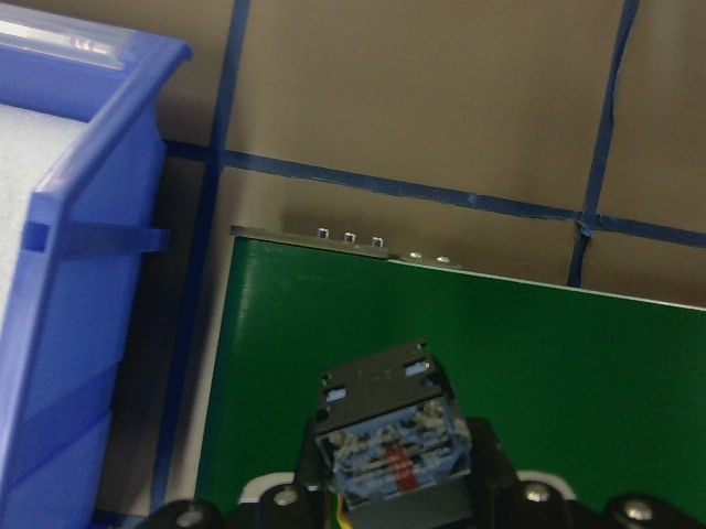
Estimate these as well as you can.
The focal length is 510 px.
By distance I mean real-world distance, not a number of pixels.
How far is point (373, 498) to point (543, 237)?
About 25.3 centimetres

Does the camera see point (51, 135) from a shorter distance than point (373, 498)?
No

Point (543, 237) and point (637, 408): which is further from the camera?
Point (543, 237)

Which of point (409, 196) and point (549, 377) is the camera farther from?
Point (409, 196)

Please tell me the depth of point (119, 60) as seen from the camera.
About 25.1 centimetres

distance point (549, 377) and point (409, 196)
About 13.7 centimetres

